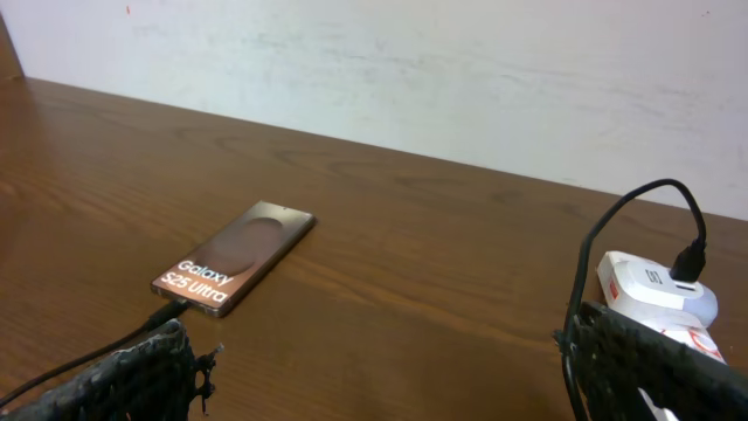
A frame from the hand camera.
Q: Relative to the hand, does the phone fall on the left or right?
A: I'd say left.
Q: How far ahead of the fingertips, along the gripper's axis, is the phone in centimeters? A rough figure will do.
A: That'd be 20 centimeters.
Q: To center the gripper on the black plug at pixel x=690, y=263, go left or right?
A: The black plug at pixel x=690, y=263? right.
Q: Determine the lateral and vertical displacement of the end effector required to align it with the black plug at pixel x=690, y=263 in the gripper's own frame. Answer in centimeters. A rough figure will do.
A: It's 25 centimeters right and 9 centimeters down in the gripper's frame.
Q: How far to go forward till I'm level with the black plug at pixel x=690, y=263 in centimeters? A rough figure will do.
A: Looks like 18 centimeters.
